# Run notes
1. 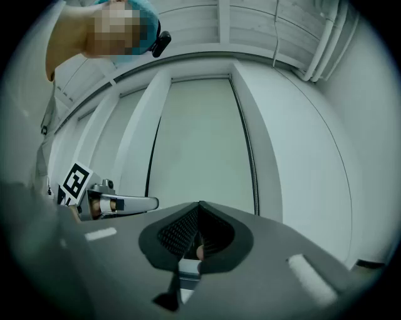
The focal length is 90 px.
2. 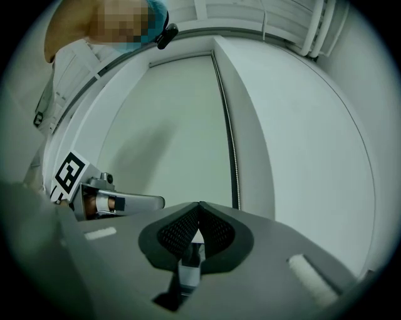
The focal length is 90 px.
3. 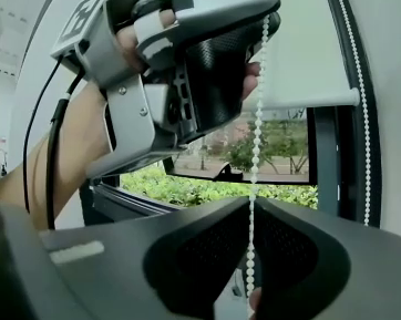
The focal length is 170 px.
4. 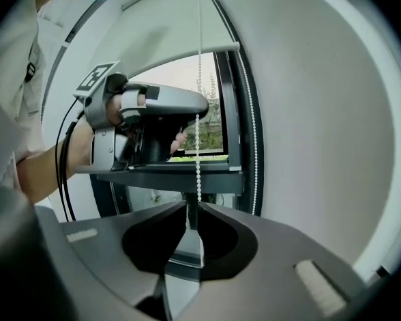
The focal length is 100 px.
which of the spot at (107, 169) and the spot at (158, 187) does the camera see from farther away the spot at (158, 187)
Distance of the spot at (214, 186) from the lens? 30.6cm
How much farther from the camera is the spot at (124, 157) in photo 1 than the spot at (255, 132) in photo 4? 21.6cm
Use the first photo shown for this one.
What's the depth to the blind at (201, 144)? 66.5cm
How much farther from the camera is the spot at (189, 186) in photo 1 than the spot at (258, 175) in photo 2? 37.7cm
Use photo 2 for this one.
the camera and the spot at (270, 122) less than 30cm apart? yes
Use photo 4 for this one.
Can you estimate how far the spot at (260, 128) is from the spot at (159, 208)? 25.0cm
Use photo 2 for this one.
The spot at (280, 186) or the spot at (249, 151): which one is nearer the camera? the spot at (280, 186)
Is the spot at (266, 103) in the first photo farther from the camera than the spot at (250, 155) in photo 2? yes
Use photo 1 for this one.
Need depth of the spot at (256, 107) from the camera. 49.9cm
